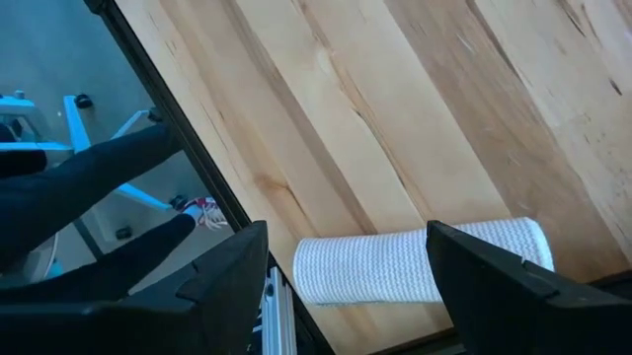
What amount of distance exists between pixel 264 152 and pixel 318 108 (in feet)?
0.195

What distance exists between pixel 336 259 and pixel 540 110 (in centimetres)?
16.3

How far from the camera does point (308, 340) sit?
288 mm

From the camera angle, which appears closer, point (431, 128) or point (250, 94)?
point (431, 128)

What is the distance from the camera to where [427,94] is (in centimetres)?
21.8

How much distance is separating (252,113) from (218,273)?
21.0cm

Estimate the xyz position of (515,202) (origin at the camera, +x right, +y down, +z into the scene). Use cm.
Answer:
(13.1, 1.6, 21.5)

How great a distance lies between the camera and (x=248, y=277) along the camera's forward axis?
85 mm

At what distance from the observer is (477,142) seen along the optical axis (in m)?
0.215

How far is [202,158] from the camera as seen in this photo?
287 millimetres

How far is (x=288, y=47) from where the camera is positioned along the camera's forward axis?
0.241m

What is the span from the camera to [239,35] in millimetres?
251

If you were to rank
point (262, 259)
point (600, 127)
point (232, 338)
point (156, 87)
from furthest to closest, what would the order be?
point (156, 87) → point (600, 127) → point (262, 259) → point (232, 338)

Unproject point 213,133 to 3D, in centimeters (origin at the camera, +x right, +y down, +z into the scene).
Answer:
(-9.4, -3.9, 27.9)

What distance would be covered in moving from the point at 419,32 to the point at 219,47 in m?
0.155

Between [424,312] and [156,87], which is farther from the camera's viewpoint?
[156,87]

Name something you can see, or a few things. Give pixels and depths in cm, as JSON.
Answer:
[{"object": "white gauze roll", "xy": [389, 266], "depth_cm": 20.8}]

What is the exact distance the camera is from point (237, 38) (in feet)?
0.828
